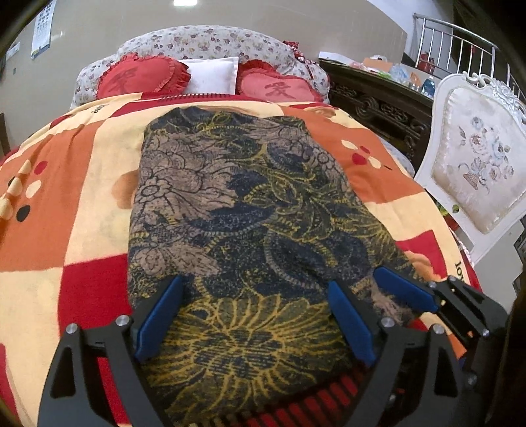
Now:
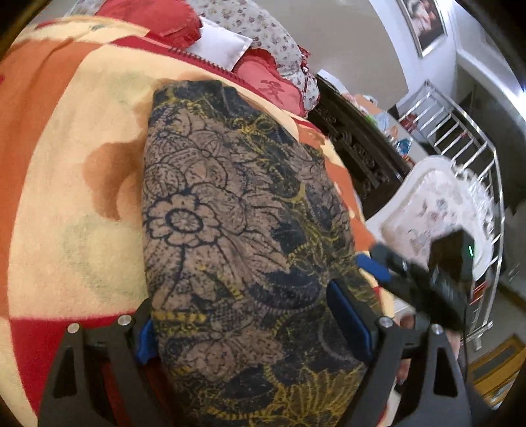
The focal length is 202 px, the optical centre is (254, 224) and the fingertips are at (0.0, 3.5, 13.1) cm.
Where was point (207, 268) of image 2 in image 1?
[155, 209]
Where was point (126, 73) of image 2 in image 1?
[124, 131]
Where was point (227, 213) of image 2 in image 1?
[186, 181]
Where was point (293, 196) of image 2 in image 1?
[253, 155]
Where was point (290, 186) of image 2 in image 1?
[250, 150]
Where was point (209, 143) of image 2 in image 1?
[171, 147]
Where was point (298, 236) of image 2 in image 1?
[251, 180]
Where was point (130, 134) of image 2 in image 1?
[136, 164]
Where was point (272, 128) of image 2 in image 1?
[229, 118]
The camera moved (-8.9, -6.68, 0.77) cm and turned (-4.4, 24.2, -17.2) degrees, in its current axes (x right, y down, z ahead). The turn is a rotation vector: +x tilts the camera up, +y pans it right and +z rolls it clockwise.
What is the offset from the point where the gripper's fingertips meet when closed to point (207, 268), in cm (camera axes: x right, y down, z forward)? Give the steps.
Same point in image 1: (155, 209)
Lens distortion: too large to triangulate
Estimated depth ≈ 8.5 cm
Right of the camera = (x - centre x) × depth / focal length = (207 - 254) × 8.5 / 202 = -2.0 cm
Down from the camera = (y - centre y) × depth / focal length = (268 - 224) × 8.5 / 202 = 1.9 cm
Offset = (right, down, depth) - fingertips = (-2.0, 1.9, 8.5) - (0.0, 3.5, 13.1) = (-2.0, -1.6, -4.6) cm
Between the fingers? no
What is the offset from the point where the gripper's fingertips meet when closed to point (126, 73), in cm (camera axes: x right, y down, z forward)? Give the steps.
Same point in image 1: (124, 131)
Lens distortion: too large to triangulate
Estimated depth ≈ 11.2 cm
Right of the camera ≈ -11.3 cm
Down from the camera ≈ -13.3 cm
Offset = (right, down, depth) - fingertips = (-11.3, -13.3, 11.2) - (0.0, 3.5, 13.1) = (-11.3, -16.8, -1.9) cm
Between the fingers? no
